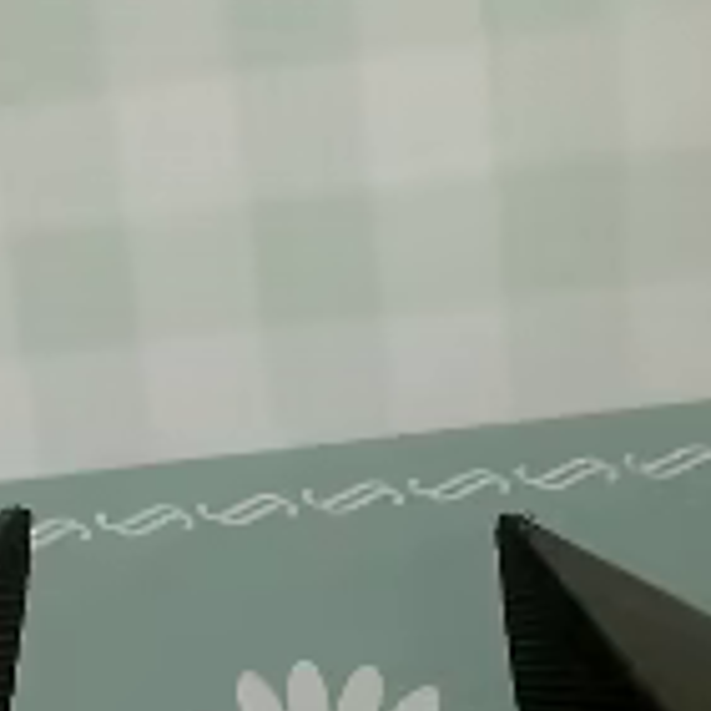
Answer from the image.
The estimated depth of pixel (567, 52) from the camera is thirty-eight centimetres.
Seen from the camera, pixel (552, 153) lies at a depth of thirty-eight centimetres.
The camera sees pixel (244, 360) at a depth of thirty-nine centimetres.
